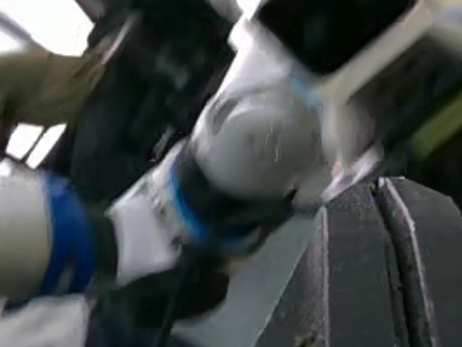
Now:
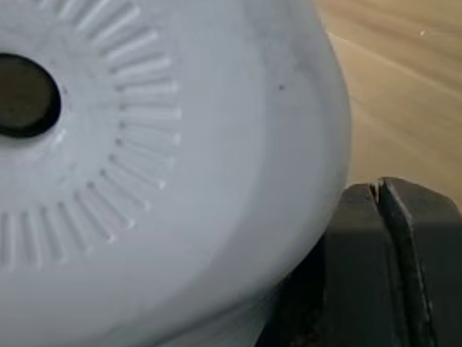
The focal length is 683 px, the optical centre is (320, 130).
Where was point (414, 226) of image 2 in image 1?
on the gripper
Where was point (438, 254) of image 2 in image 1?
on the gripper
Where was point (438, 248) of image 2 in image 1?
on the gripper
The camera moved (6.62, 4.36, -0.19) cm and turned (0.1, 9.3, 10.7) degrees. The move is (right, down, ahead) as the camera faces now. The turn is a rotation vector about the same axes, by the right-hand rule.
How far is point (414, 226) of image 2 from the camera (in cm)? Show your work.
Same point in image 1: it moves with the camera, so can't triangulate
Estimated depth ≈ 7.2 cm
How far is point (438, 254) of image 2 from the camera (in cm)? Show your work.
Same point in image 1: it moves with the camera, so can't triangulate
Estimated depth ≈ 6.8 cm
